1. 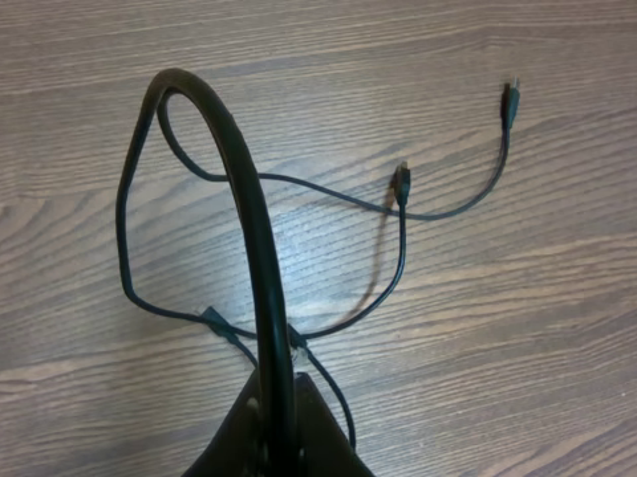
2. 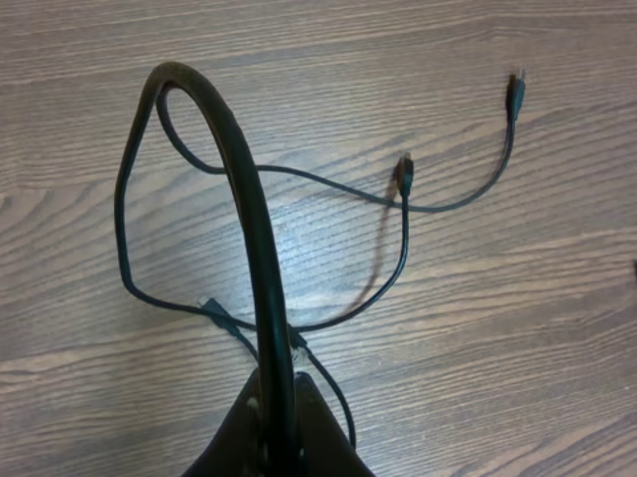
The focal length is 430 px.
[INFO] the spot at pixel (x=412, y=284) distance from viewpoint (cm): 37.0
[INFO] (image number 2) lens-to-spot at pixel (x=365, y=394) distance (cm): 34.9
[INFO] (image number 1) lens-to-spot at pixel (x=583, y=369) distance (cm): 39.7
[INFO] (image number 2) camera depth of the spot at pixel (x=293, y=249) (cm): 35.3
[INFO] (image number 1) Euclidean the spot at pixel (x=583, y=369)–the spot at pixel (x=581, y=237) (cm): 11.9
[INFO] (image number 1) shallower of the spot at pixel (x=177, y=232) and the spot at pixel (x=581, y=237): spot at pixel (x=177, y=232)
